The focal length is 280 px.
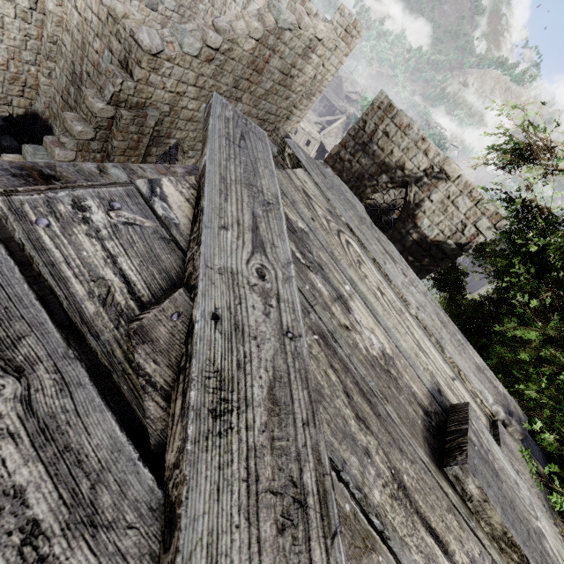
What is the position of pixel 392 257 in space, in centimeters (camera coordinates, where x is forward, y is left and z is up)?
(297, -117, 26)

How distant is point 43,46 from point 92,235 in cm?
1575

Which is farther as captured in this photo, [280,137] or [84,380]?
[280,137]

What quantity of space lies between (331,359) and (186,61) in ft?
40.0

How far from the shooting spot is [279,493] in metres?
0.91

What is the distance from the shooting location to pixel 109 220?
49.5 inches

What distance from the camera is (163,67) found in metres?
9.57

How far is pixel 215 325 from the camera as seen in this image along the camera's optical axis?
3.67 feet

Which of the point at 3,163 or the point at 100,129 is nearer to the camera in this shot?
the point at 3,163

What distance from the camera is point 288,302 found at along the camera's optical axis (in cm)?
146

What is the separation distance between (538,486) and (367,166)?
10.2 metres

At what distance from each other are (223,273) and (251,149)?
1.34m

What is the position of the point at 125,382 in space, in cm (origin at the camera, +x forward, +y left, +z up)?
(99, 55, -36)

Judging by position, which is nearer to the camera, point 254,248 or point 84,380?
point 84,380

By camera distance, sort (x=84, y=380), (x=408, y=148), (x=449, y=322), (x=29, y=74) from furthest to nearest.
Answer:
(x=29, y=74)
(x=408, y=148)
(x=449, y=322)
(x=84, y=380)

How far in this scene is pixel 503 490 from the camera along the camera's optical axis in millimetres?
1823

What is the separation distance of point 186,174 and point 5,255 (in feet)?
6.82

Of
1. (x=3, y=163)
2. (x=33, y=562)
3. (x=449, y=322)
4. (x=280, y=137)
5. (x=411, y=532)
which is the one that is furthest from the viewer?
(x=280, y=137)

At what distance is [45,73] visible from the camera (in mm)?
11461

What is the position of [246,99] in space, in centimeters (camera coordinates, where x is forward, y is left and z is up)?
(1328, 168, 861)

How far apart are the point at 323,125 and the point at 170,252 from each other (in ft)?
161

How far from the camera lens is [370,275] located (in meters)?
2.57

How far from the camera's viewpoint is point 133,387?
3.29ft
